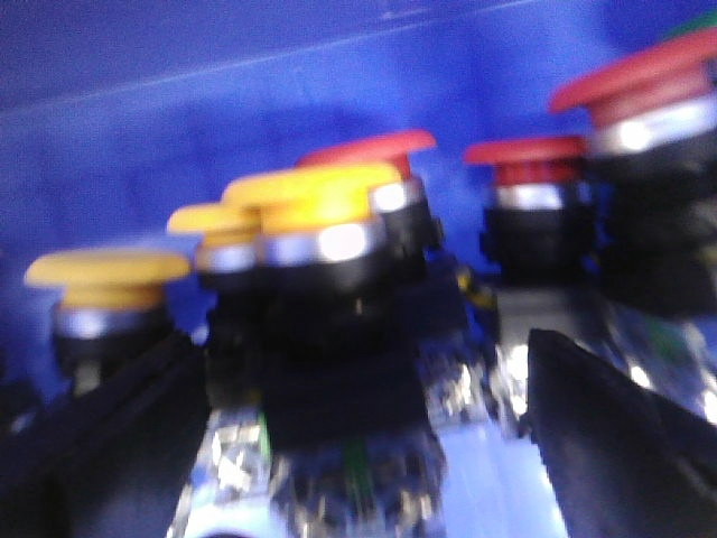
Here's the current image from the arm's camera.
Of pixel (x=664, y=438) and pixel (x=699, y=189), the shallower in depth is pixel (x=664, y=438).
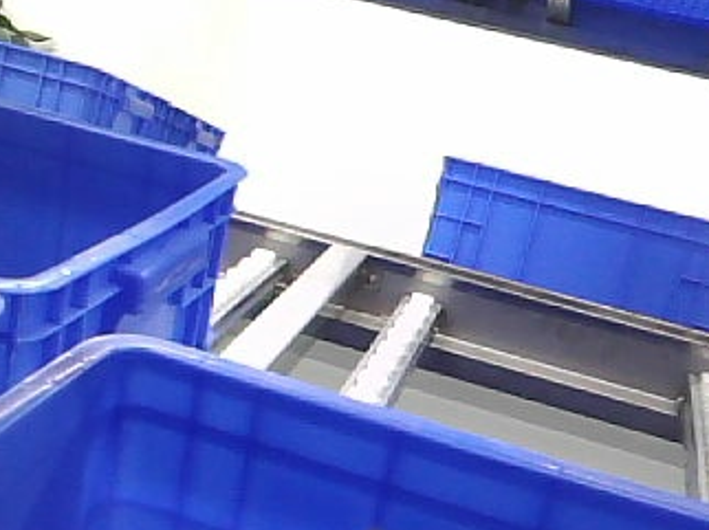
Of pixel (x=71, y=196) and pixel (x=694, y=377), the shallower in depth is pixel (x=71, y=196).
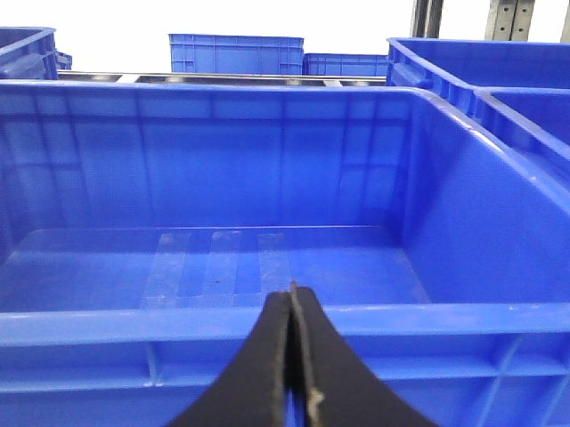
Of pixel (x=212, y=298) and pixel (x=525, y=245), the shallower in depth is pixel (x=525, y=245).
